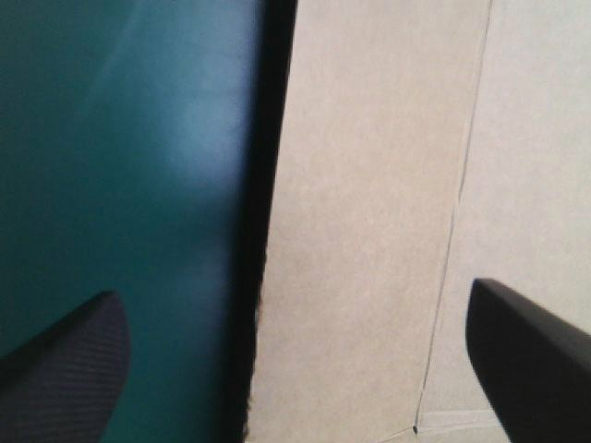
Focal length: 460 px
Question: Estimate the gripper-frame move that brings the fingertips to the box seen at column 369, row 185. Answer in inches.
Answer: Right by 1.4 in, up by 0.2 in, forward by 3.8 in

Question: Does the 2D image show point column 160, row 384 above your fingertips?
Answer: No

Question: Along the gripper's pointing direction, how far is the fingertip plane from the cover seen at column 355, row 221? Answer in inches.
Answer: 3.5 in

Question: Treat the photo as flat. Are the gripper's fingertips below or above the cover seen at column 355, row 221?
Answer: Below

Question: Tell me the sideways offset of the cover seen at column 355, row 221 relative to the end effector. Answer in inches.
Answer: Right by 1.1 in

